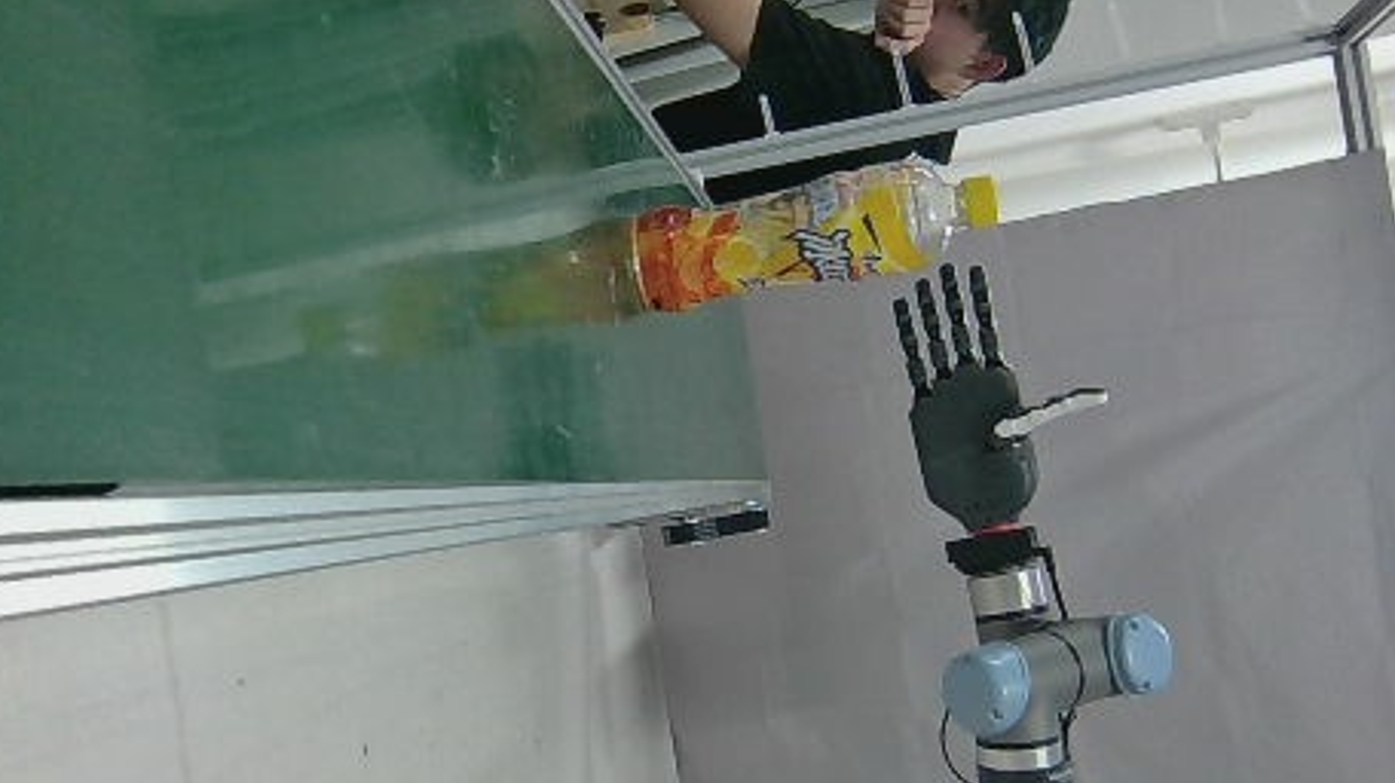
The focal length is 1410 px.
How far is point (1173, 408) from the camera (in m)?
1.66
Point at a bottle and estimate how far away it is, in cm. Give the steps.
Position in the image: (842, 246)
Edge pixels: (806, 184), (825, 280)
Size in the image = √((825 − 806)² + (280 − 184)²) = 98 px
Actual size ≈ 6.1 cm
Depth = focal length × actual size / size in the image = 1410 × 6.1 / 98 = 87.8 cm
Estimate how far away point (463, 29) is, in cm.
53.8
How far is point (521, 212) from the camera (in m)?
0.59
